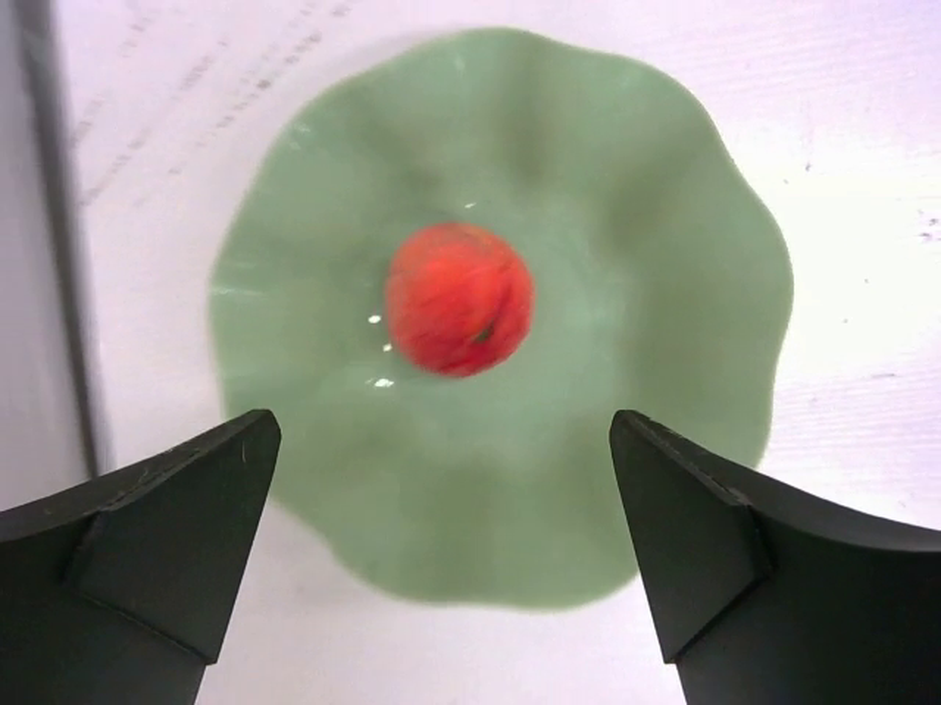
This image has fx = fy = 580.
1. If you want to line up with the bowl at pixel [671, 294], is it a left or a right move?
right
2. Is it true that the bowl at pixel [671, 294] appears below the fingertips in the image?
no
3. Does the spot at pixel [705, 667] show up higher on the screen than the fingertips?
no
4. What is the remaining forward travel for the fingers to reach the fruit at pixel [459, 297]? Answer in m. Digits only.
0.084
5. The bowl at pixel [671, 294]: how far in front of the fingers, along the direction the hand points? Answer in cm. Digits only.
10.5
